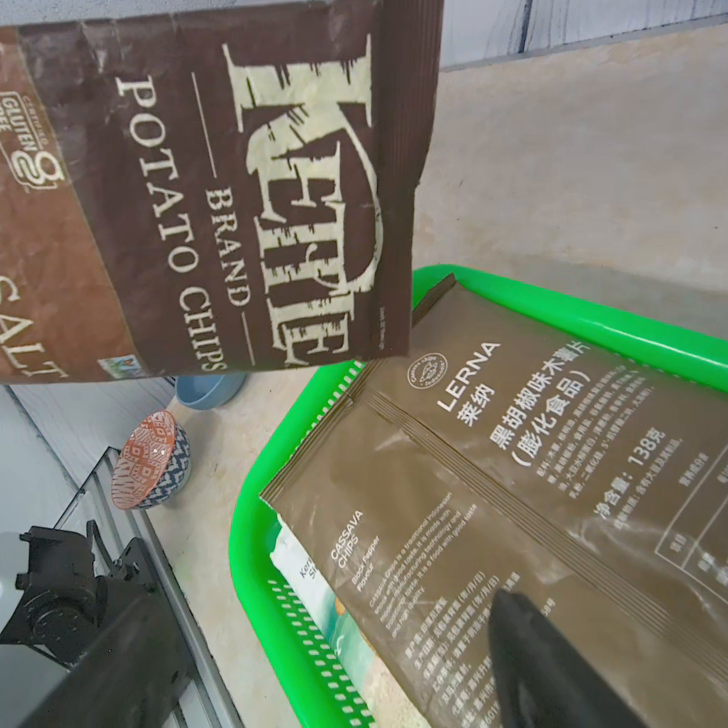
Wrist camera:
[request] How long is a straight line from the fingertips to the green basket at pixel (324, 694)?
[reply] It's 209 millimetres.
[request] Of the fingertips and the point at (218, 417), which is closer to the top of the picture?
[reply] The point at (218, 417) is closer to the top edge than the fingertips.
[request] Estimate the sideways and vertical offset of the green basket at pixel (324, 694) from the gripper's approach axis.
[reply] It's 5 millimetres left and 191 millimetres down in the gripper's frame.
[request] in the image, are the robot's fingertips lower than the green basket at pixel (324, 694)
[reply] No.
